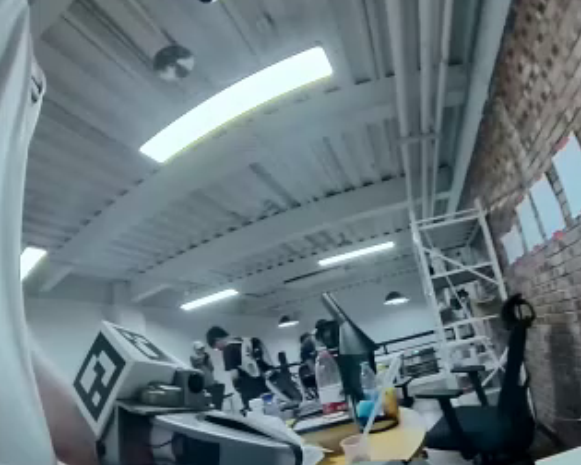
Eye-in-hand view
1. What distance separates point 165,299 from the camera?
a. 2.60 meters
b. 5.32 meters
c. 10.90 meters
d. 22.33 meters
b.
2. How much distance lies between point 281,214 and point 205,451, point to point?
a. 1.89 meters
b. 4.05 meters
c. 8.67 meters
b.
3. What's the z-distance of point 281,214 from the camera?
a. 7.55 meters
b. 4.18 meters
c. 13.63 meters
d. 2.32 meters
b.
